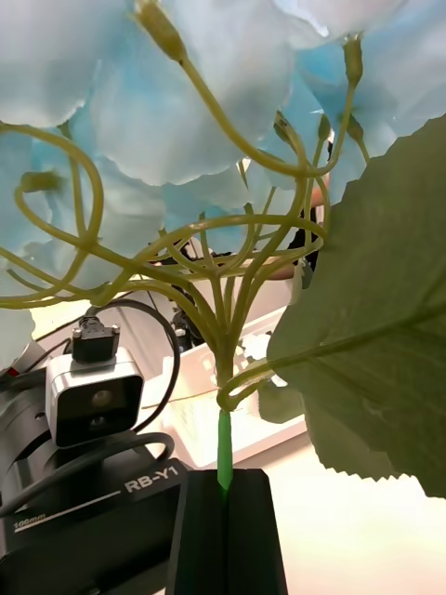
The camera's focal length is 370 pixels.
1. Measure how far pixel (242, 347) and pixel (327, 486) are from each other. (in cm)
36.0 cm
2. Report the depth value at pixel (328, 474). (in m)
0.504 m
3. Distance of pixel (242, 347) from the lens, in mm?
803 mm
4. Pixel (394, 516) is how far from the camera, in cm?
41.7 cm
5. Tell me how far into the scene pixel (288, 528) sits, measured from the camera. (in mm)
456 mm
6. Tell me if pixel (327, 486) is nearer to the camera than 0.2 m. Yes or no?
No
